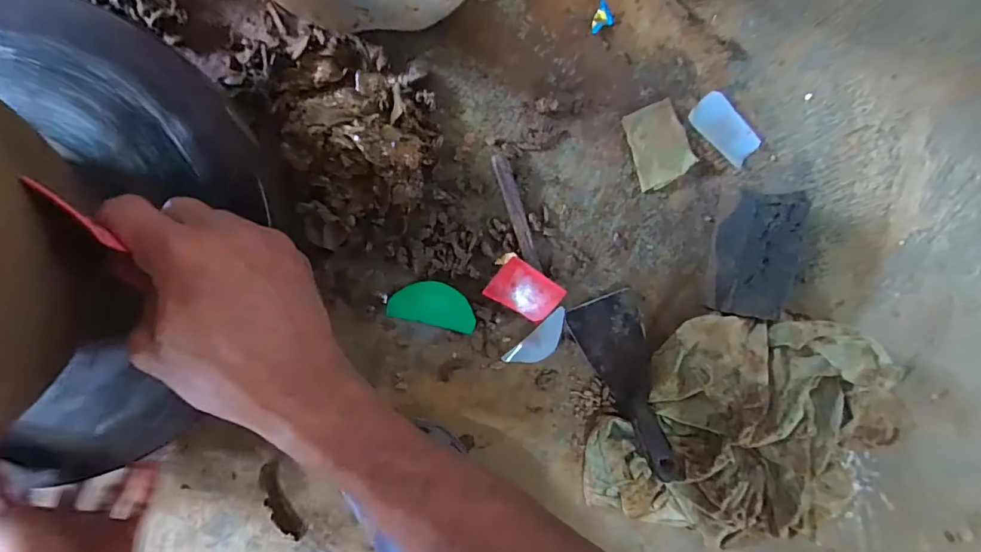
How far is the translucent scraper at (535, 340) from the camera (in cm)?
47.2
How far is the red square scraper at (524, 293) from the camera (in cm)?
45.4
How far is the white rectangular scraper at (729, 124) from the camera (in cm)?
48.1
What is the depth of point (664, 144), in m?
0.464
